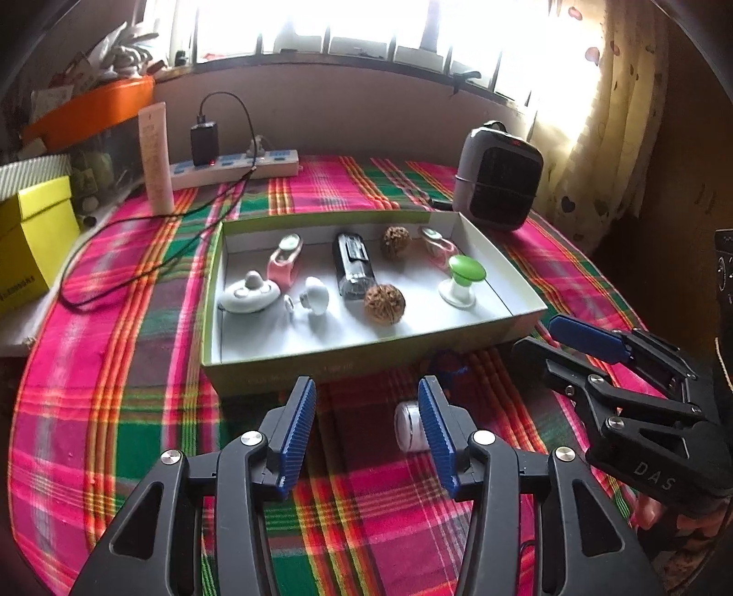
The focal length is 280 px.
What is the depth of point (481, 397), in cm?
17.1
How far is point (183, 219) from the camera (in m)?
0.273
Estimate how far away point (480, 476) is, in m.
0.065
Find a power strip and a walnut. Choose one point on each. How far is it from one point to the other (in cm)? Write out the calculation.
Power strip: pixel (276, 164), depth ≈ 36.3 cm
Walnut: pixel (383, 300), depth ≈ 18.8 cm
Difference in the image plane ≈ 25.6 cm
Depth difference = 36.3 - 18.8 = 17.5 cm
Distance = sqrt(difference in the image plane^2 + depth difference^2) = sqrt(25.6^2 + 17.5^2) = 31.0 cm
